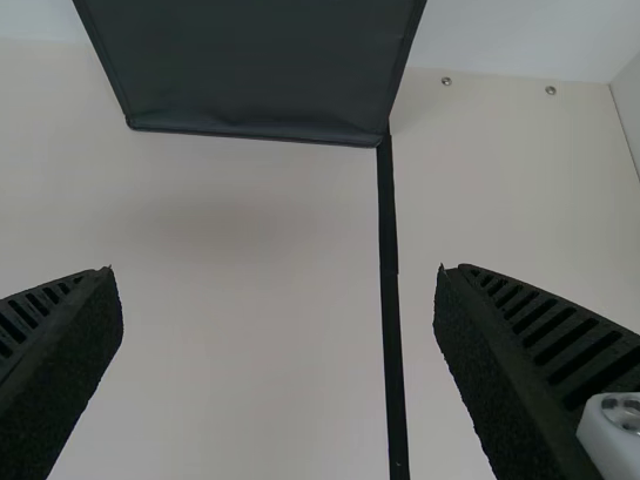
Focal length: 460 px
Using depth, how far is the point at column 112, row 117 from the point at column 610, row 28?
It's about 60.2 cm.
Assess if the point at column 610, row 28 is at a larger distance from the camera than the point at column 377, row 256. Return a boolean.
true
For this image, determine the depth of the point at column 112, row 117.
Its depth is about 53.1 cm.
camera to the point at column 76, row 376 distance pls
I'd estimate 9.0 cm.
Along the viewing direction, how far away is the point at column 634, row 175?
I'd estimate 57.0 cm.
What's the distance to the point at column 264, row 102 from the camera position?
Its depth is about 49.0 cm.
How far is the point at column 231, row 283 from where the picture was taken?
It's 45.7 cm away.
